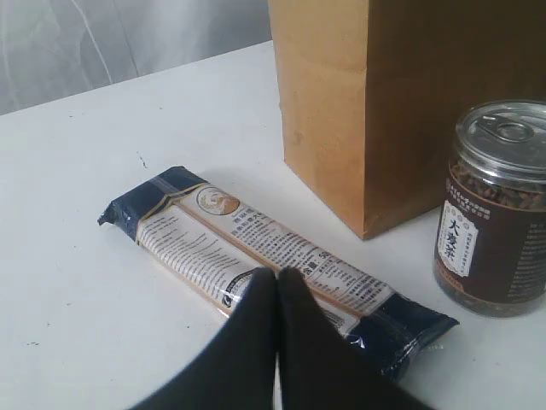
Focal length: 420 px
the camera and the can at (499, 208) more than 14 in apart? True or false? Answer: false
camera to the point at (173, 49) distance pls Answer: 30.3 in
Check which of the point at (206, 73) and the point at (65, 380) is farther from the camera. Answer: the point at (206, 73)
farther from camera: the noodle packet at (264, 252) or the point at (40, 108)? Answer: the point at (40, 108)
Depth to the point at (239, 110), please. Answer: 22.2 in
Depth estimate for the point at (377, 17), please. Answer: 9.3 in
